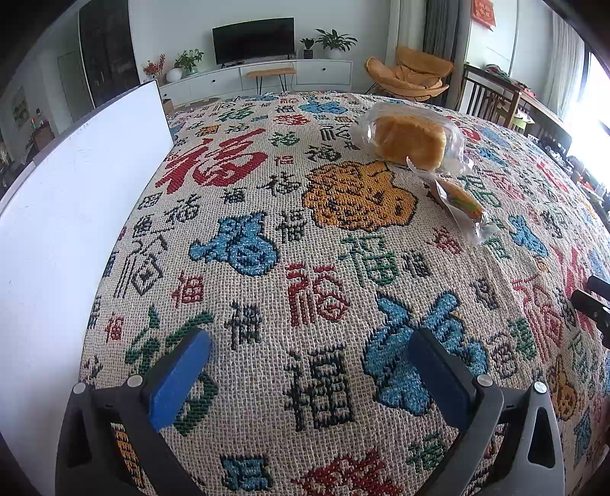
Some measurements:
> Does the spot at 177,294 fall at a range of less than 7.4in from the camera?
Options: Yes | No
Yes
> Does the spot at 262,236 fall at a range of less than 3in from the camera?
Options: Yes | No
No
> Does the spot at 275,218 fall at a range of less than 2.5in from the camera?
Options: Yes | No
No
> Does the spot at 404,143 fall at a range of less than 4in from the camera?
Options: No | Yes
No
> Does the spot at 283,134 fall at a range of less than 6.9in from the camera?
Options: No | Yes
No
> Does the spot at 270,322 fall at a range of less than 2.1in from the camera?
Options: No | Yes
No
